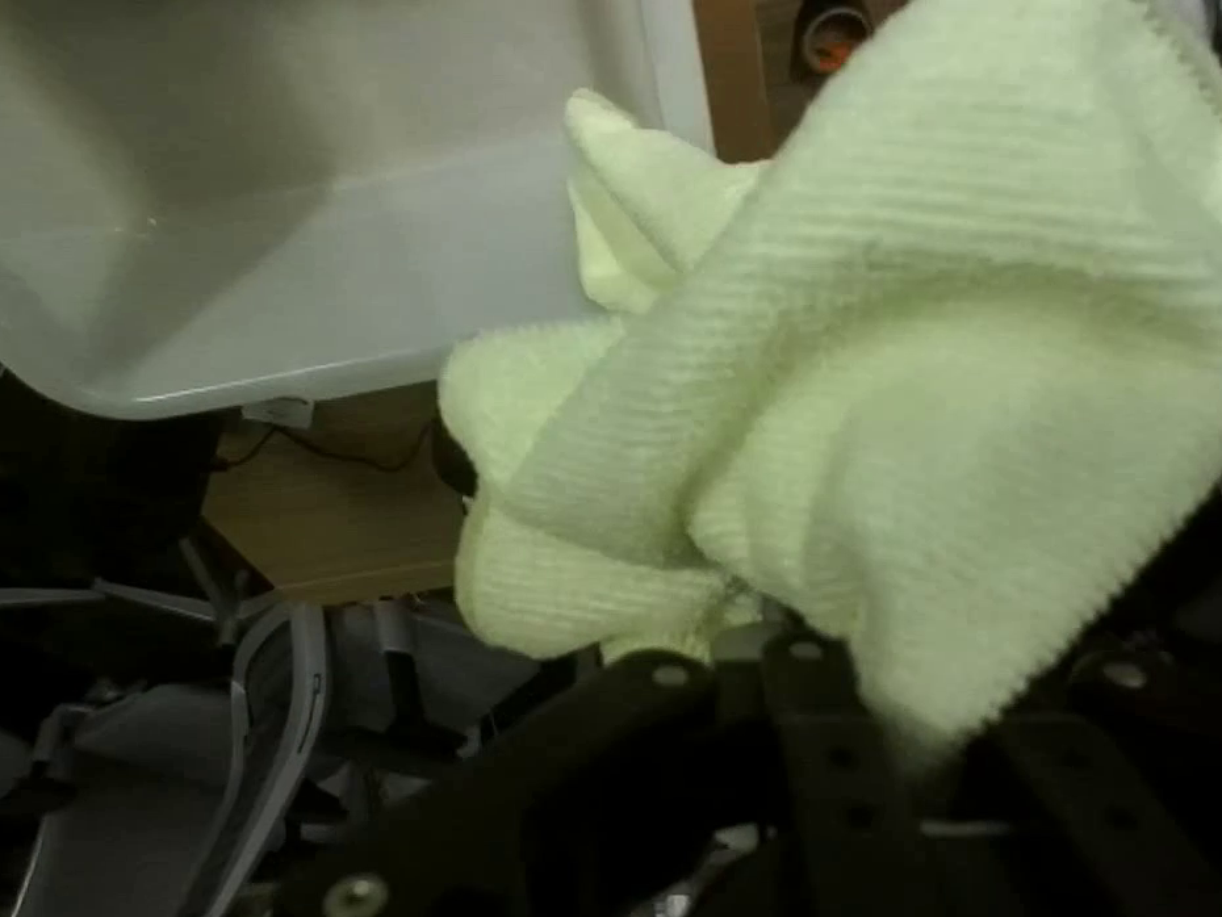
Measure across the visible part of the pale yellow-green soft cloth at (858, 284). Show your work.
Physical size ≈ 7.1 cm
Edge pixels: (858, 57), (858, 661)
Size in the image = 661 - 57 = 604 px
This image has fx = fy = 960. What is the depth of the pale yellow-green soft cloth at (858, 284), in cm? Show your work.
Distance = focal length * physical size / size in the image = 960 * 7.1 / 604 = 11.3 cm
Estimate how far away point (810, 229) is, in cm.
10.5
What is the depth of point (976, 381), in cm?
11.3
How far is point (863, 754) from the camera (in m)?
0.097
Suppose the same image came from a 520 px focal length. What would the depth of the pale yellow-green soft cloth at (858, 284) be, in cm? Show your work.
Distance = focal length * physical size / size in the image = 520 * 7.1 / 604 = 6.1 cm
